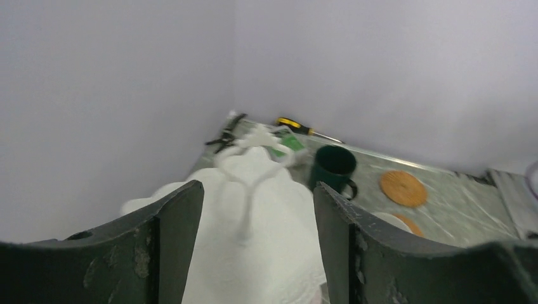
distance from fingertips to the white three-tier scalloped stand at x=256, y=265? 89 millimetres
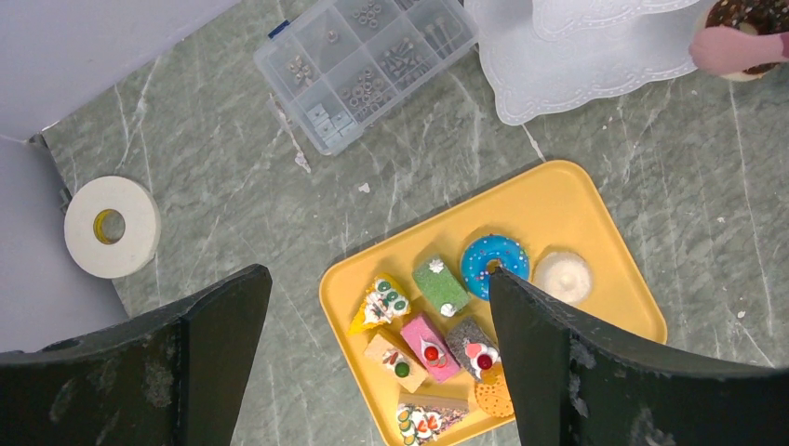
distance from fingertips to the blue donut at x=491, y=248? 268 millimetres
